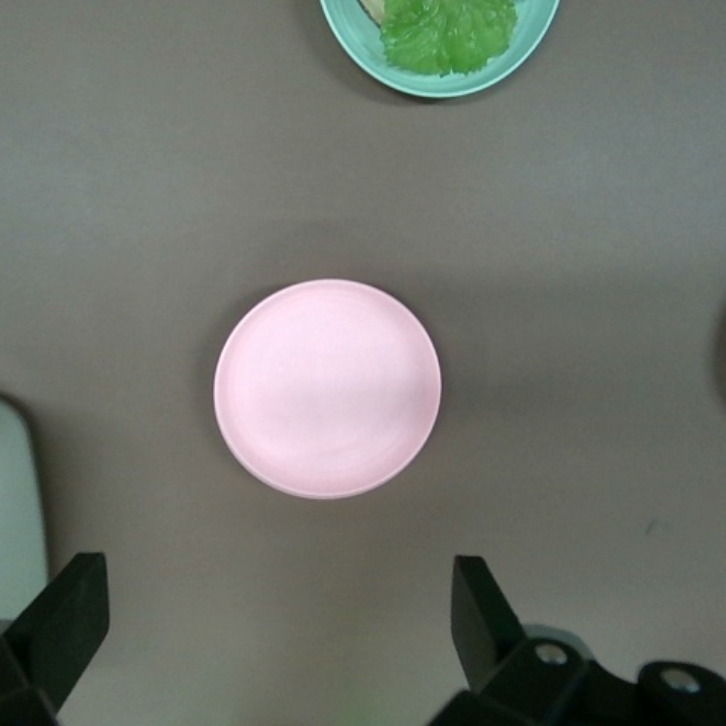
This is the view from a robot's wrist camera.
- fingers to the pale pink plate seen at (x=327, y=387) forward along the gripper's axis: 37.0 centimetres
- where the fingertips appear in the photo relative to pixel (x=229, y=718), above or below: Above
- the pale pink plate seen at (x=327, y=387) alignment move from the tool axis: Right: 2.0 centimetres, up: 1.3 centimetres
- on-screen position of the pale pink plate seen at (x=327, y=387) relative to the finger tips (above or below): Above
